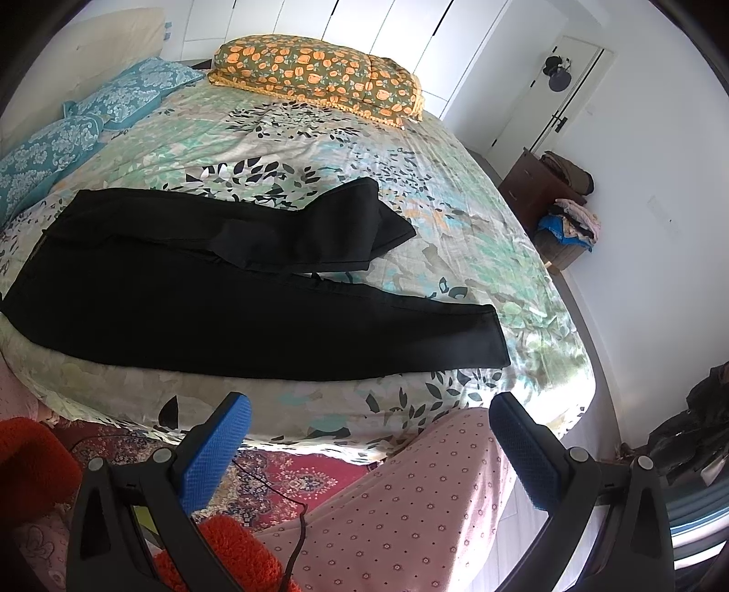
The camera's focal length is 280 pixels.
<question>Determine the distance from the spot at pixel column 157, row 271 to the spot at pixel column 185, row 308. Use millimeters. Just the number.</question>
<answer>89</answer>
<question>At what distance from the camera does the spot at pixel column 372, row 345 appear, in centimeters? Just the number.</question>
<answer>37.2</answer>
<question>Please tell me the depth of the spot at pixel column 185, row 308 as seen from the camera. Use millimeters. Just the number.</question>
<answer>311</answer>
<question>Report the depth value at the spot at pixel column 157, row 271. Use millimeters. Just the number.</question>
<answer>321</answer>
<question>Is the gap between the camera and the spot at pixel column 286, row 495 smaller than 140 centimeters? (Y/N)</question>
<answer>Y</answer>
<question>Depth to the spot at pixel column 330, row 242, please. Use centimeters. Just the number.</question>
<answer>41.5</answer>
